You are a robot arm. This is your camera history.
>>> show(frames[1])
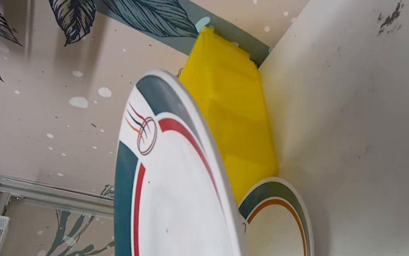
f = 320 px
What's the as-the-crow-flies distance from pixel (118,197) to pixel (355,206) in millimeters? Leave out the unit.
189
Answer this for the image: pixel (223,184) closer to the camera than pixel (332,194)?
Yes
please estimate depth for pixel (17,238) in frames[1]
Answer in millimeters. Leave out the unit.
831
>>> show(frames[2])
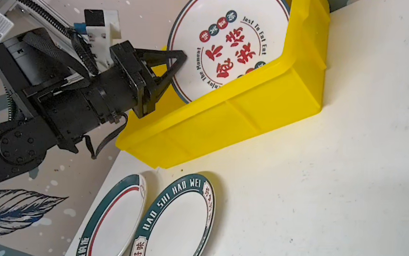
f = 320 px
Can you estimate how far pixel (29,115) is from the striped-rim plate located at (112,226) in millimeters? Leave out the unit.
287
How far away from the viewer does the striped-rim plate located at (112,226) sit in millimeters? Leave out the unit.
629
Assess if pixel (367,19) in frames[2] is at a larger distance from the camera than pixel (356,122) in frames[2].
Yes
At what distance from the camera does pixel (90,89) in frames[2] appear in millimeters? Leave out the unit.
455
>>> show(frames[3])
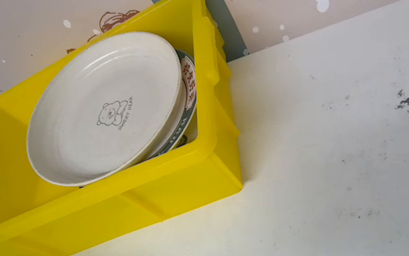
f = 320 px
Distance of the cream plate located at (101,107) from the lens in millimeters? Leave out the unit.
426
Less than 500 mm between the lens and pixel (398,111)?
Yes
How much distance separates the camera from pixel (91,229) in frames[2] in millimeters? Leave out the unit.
672
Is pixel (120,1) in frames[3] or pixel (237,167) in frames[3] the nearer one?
pixel (237,167) in frames[3]
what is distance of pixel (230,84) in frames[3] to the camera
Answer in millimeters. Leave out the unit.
439
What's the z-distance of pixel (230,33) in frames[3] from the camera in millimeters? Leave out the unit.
462
